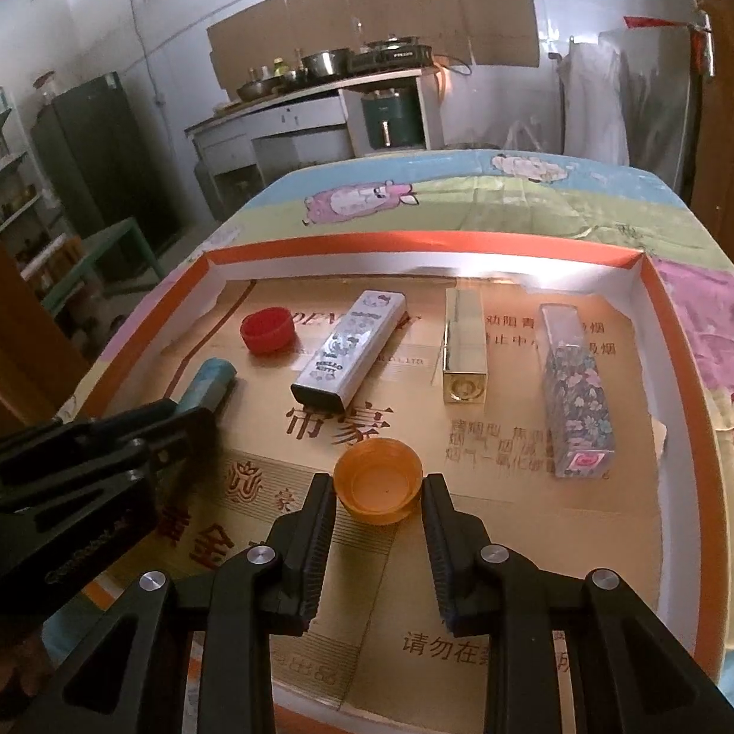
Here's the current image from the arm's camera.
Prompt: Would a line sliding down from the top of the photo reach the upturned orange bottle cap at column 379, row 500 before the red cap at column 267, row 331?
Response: No.

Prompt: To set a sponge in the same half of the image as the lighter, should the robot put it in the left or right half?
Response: Left.

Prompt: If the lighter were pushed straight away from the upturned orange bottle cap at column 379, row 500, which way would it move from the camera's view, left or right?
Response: Left.

